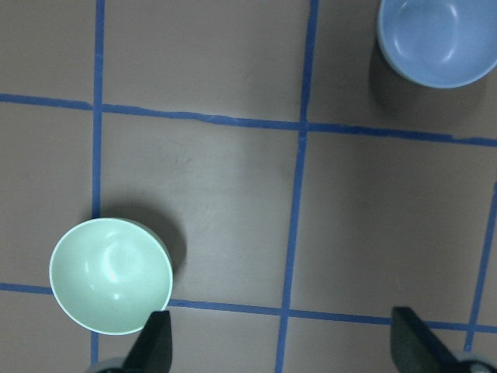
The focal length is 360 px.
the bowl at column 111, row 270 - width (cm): 13
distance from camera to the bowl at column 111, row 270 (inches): 18
